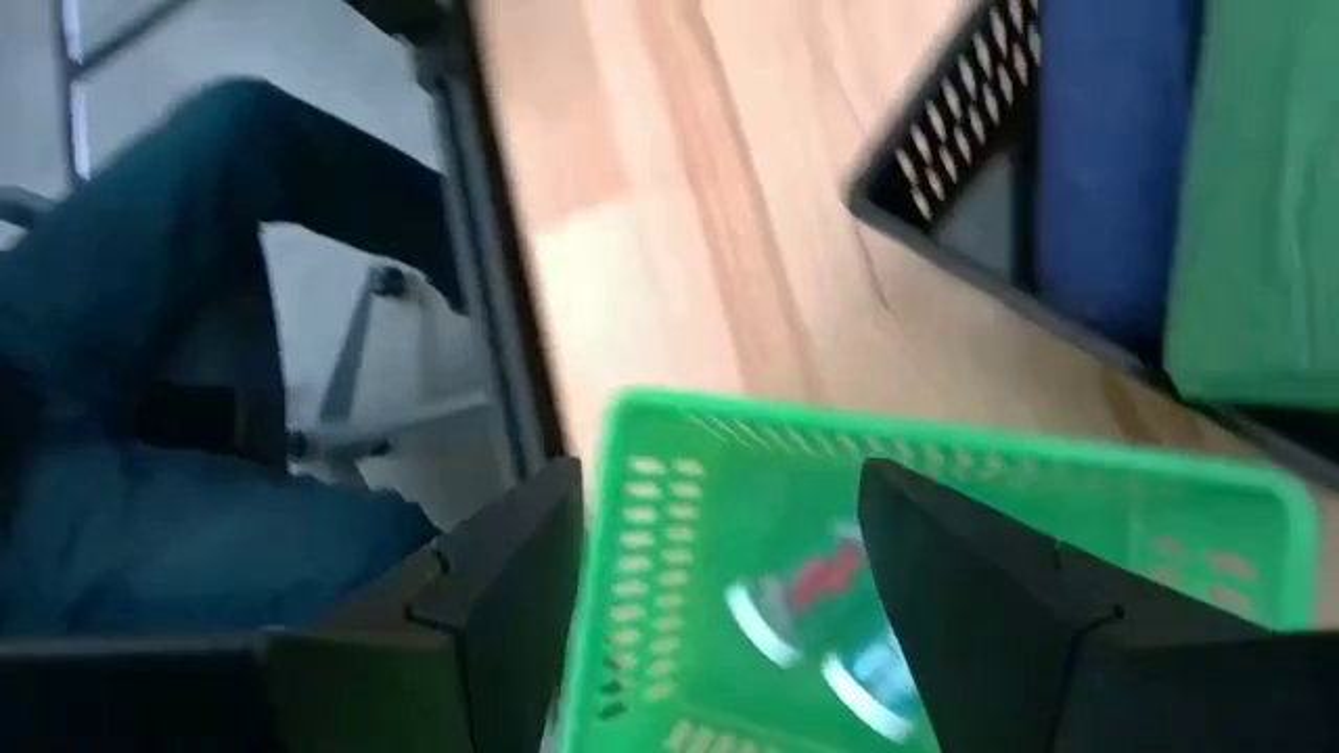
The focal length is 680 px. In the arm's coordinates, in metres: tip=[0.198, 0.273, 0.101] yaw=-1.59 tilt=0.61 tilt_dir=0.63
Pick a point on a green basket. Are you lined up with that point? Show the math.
Green basket: pixel (727, 471)
Spot straight below the gripper: (842, 474)
Error right in the picture ≈ -0.038 m
Error up in the picture ≈ 0.000 m
Picture right, in the arm's axes = (cos(yaw), sin(yaw)) = (cos(-1.59), sin(-1.59)) = (-0.019, -1.000)
Picture up, in the arm's axes = (-sin(yaw), cos(yaw)) = (1.000, -0.019)
Move = error right × picture right + error up × picture up = -0.038 × (-0.019, -1.000) + 0.000 × (1.000, -0.019) = (0.001, 0.038) m
Target = tip + move = (0.198, 0.273) + (0.001, 0.038) = (0.199, 0.311) m
Length of the move = √(0.001² + 0.038²) = 0.038 m
Lined up (within 0.02 m)? 0.038 ≥ 0.02, so no
